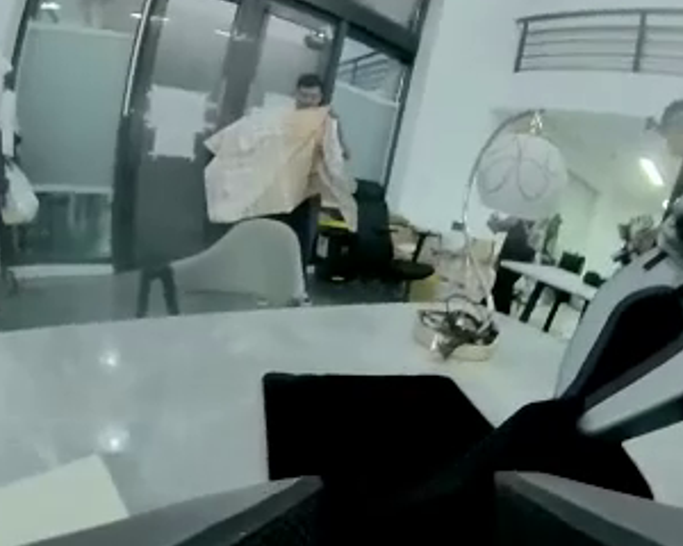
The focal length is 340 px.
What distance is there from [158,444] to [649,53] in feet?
14.68

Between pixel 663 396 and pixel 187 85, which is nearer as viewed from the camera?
pixel 663 396

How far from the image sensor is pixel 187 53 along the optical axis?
2526 mm

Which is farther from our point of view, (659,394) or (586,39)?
(586,39)

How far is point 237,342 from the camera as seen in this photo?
0.47 m

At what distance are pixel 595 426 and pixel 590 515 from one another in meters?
0.10

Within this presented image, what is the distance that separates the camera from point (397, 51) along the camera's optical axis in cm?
338.9

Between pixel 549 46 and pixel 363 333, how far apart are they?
458.6cm

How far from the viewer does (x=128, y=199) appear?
2664 mm

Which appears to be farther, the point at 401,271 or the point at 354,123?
the point at 354,123

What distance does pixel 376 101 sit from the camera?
11.445 ft

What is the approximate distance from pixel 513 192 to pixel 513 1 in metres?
4.85

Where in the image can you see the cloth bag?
(358, 412)

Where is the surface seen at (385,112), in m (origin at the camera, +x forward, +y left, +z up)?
(3.576, -0.432, 1.741)

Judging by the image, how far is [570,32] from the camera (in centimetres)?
304.7

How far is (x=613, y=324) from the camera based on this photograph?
14.6 cm

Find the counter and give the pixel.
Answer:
(17, 387)

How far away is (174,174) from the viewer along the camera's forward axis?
2790 mm

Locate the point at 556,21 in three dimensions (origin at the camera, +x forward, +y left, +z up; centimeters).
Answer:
(317.5, -239.0, 313.0)
